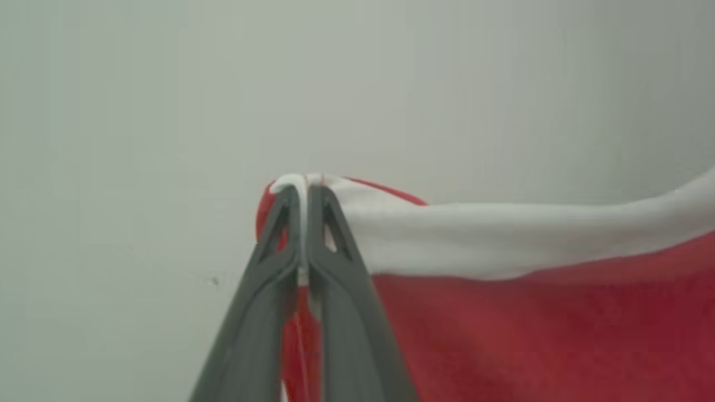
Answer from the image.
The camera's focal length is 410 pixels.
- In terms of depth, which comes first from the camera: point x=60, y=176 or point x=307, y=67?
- Point x=60, y=176
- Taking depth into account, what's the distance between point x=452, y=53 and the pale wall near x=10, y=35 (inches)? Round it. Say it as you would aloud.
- Twenty inches
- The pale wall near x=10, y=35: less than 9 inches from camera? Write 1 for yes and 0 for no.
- 0
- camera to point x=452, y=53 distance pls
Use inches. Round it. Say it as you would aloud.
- Twenty-two inches
